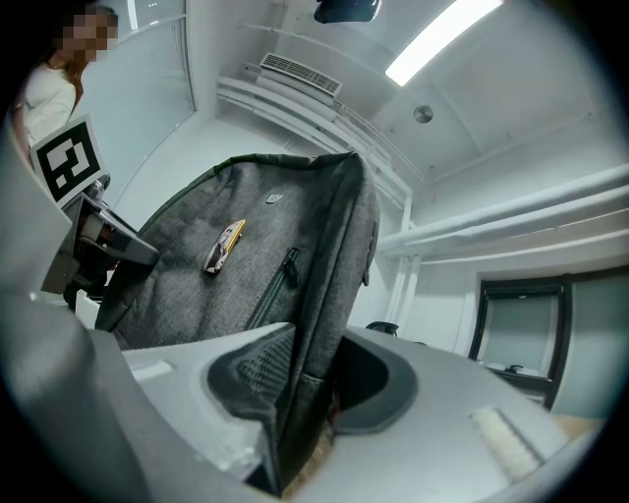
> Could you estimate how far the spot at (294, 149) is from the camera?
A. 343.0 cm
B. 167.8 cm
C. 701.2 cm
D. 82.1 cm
B.
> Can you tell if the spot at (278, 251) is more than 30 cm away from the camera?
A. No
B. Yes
A.
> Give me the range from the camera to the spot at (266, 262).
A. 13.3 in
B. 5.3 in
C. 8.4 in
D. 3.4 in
B.
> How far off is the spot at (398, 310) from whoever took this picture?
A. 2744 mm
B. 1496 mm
B.
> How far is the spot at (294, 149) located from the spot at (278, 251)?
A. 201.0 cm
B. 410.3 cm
A.
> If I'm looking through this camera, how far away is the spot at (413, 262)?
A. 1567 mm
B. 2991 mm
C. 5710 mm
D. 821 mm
A.
